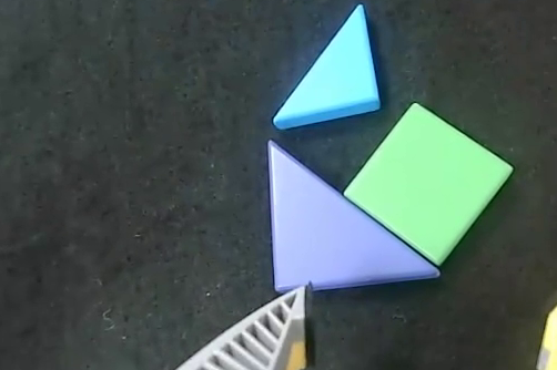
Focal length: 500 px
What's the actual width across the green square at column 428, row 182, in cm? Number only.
3.5

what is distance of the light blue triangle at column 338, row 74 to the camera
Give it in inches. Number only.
6.1

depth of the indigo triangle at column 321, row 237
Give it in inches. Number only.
5.6

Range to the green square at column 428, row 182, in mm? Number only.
140

